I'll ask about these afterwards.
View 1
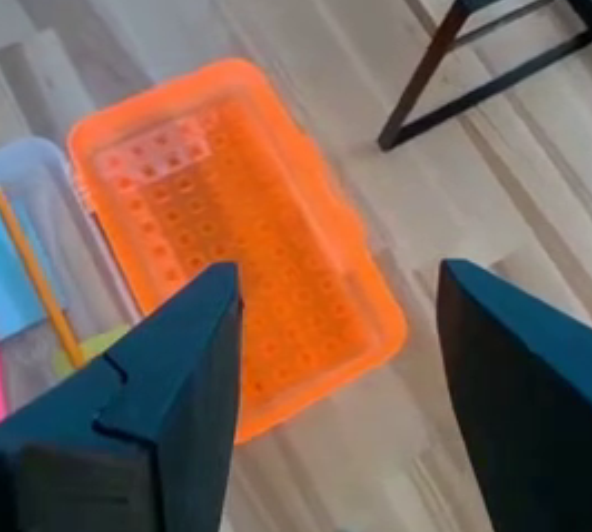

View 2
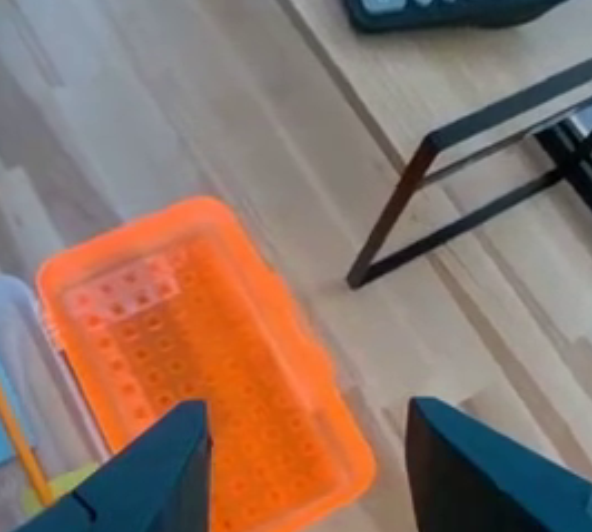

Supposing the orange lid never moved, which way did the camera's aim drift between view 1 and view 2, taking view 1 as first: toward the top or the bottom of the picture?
the top
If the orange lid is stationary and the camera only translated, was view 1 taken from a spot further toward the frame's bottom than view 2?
yes
